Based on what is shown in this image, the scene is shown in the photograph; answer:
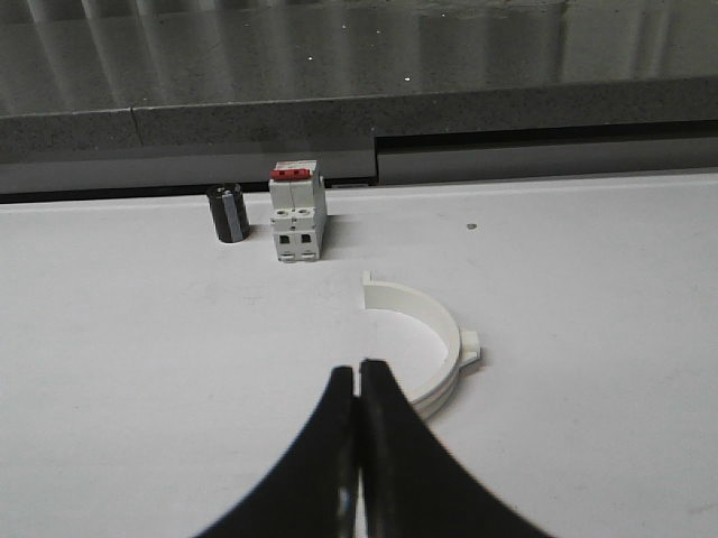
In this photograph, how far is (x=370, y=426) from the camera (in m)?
0.09

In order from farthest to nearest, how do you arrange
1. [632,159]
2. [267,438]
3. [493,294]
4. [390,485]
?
[632,159] > [493,294] > [267,438] > [390,485]

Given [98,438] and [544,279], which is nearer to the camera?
[98,438]

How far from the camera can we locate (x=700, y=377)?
323 mm

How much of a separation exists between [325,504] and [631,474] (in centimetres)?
26.1

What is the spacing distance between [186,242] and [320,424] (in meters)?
0.44

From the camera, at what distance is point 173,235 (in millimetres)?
517

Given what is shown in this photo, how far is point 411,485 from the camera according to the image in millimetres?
71

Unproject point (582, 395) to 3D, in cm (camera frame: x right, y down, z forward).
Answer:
(13.0, 8.0, 31.9)

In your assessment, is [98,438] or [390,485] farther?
[98,438]

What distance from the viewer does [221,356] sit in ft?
1.22

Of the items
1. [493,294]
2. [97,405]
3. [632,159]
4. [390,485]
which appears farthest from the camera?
[632,159]

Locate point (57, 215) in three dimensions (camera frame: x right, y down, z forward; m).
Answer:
(-0.307, -0.042, 0.574)

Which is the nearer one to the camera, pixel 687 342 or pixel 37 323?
pixel 687 342

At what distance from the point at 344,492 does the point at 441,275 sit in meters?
0.36

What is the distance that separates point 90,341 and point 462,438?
26.8cm

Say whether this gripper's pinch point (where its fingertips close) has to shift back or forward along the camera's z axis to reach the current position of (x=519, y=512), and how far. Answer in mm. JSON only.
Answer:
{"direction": "forward", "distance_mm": 146}

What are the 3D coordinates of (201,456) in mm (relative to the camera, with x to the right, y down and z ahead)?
(-84, 110, 304)

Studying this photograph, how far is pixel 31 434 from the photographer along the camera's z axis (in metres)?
0.33

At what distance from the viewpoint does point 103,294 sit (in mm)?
446

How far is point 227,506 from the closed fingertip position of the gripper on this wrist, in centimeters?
19.8

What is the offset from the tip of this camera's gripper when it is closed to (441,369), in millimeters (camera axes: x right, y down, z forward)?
(46, 33, 200)

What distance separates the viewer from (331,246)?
478 millimetres

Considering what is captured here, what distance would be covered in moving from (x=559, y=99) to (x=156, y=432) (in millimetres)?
420

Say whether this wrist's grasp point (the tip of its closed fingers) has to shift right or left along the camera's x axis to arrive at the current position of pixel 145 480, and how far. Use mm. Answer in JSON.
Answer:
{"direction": "left", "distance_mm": 114}

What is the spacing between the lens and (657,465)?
277 mm

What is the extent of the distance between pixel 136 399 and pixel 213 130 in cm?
28.2
